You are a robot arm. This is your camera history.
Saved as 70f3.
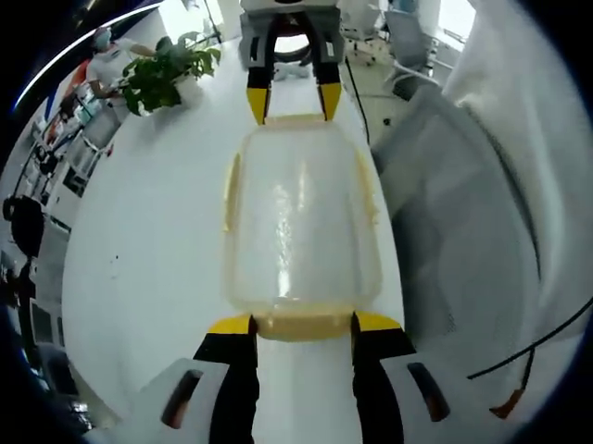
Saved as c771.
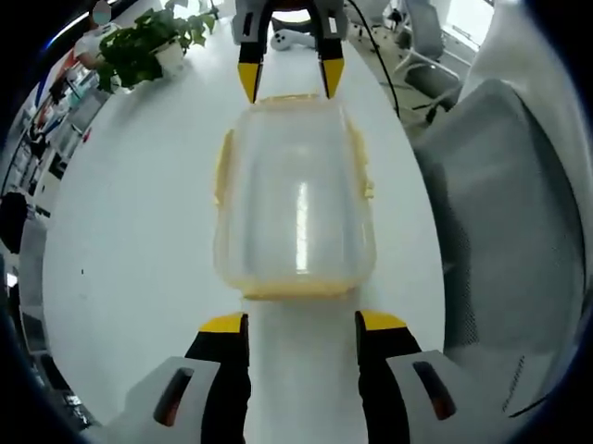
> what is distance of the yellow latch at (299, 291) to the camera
approx. 17.9 cm
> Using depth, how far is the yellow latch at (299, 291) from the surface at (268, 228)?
approx. 7.0 cm
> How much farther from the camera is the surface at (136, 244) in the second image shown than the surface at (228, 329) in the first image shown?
11.8 cm
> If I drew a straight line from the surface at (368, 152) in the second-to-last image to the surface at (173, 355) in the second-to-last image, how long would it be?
approx. 51.5 cm
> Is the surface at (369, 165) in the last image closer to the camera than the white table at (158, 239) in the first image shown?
yes
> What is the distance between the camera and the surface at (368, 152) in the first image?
approx. 34.4 cm
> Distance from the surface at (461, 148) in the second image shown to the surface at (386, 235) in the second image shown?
approx. 15.2 cm
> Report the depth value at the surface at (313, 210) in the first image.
approx. 16.8 cm
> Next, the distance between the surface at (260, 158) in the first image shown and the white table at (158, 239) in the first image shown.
approx. 29.5 cm
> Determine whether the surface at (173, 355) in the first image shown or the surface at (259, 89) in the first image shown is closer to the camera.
the surface at (259, 89) in the first image shown
